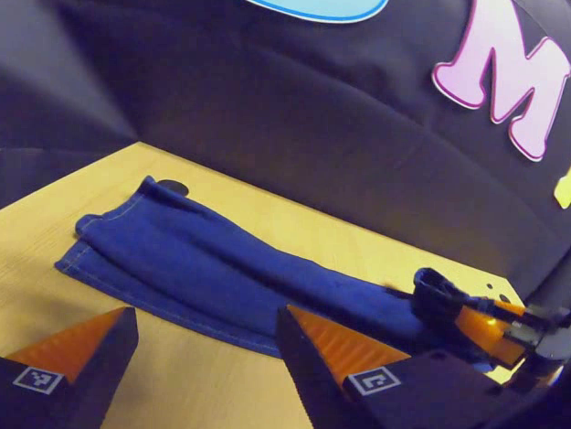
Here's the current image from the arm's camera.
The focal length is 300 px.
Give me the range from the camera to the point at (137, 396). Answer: 0.155 m
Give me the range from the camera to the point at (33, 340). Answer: 0.141 m
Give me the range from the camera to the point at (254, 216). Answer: 0.484 m
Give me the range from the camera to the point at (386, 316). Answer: 0.346 m
